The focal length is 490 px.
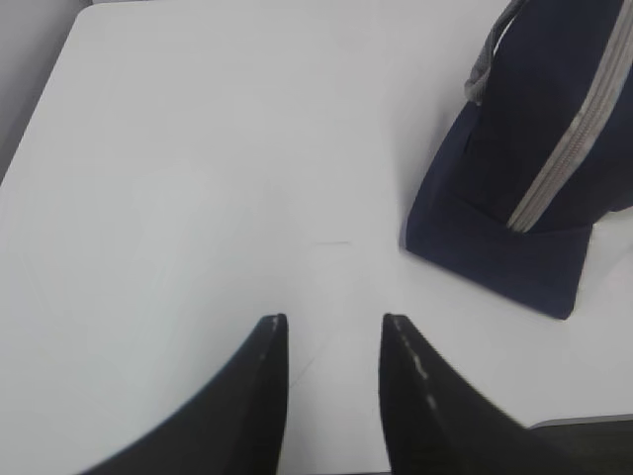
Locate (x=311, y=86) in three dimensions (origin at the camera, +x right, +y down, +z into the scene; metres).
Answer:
(-0.007, -0.161, 0.581)

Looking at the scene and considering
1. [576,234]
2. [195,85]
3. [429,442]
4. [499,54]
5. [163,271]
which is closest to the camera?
[429,442]

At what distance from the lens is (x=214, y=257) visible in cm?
43.6

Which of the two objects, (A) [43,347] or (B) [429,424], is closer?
(B) [429,424]

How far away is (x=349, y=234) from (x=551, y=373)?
0.19 meters

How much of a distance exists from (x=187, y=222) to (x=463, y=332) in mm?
265

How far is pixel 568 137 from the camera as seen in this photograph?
28.0 centimetres

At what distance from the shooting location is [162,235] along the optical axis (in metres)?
0.45

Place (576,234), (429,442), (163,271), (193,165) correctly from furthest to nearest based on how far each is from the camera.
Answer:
1. (193,165)
2. (163,271)
3. (576,234)
4. (429,442)

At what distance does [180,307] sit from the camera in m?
0.41

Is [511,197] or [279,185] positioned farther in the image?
[279,185]

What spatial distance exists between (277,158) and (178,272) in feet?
0.52

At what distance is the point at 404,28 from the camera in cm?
64.9

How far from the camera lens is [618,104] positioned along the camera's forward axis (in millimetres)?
268

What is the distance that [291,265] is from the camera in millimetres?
428

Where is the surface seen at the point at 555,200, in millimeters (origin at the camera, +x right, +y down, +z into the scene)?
(150, -13, 307)

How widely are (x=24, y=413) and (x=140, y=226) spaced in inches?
6.94

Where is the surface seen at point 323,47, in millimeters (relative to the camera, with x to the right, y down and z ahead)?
(9, -225, 630)

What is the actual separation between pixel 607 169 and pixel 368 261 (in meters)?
0.20

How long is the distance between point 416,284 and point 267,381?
0.34m

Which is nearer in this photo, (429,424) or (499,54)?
(429,424)

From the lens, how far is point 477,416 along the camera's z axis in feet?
0.25

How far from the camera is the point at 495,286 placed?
39.9cm
